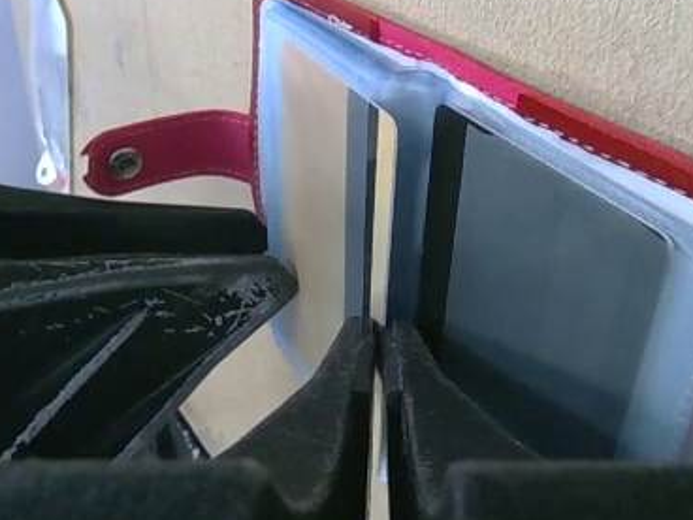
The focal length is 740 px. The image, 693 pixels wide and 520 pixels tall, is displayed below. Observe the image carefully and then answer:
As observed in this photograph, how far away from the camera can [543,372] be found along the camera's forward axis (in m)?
0.117

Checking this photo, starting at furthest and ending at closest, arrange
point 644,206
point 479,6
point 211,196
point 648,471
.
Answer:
point 211,196 → point 479,6 → point 644,206 → point 648,471

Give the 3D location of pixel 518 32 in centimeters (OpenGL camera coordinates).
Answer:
(2.7, 3.5, -11.3)

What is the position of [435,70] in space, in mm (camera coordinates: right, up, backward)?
(16, 33, -129)

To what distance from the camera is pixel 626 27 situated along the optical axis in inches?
3.76

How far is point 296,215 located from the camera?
0.591 ft

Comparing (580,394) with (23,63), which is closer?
(580,394)

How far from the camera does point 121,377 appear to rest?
17.4 centimetres

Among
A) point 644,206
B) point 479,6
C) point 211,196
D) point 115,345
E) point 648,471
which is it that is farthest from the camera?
point 211,196

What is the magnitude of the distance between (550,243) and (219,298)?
91 mm

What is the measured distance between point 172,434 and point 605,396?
1.063 feet

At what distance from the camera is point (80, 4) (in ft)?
1.244

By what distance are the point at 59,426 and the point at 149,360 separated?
0.024 metres

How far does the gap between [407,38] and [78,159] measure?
0.392 m

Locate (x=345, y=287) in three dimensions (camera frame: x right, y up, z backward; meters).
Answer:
(0.000, -0.006, -0.165)

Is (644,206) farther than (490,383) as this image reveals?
No

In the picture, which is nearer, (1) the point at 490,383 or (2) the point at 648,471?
(2) the point at 648,471

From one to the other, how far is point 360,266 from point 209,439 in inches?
8.63

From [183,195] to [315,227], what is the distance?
0.134m

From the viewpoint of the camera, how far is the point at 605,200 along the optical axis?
0.321ft

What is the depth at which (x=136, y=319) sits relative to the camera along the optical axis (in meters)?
0.170

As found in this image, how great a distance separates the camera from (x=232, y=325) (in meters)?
0.182

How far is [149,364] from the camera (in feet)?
0.576
